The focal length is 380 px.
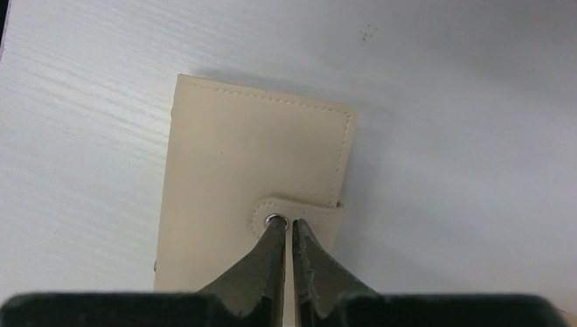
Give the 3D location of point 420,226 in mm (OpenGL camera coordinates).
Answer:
(67, -32, -188)

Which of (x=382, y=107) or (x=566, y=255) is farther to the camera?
(x=566, y=255)

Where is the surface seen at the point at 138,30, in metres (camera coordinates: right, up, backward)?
(-0.064, 0.057, -0.164)

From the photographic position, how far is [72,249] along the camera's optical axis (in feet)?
0.61

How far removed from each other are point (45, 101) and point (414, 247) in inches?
7.42

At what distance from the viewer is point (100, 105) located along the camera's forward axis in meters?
0.17

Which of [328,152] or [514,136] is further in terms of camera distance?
[514,136]

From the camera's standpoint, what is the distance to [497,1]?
164 mm

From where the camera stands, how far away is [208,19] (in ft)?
0.54

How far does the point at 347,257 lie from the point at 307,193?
0.05 meters

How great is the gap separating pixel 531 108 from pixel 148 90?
176mm

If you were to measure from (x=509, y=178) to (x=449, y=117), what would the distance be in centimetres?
4.5

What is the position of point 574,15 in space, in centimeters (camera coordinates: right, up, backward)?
(12.5, 6.5, -16.6)

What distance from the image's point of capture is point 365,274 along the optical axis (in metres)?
0.19

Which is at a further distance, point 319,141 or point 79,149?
point 79,149

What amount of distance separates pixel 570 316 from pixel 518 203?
0.235ft

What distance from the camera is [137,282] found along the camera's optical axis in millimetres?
192

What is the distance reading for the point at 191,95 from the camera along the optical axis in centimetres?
15.1

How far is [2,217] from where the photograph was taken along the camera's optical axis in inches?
7.17

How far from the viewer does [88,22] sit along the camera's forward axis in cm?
16.3

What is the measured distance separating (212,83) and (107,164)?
69 mm
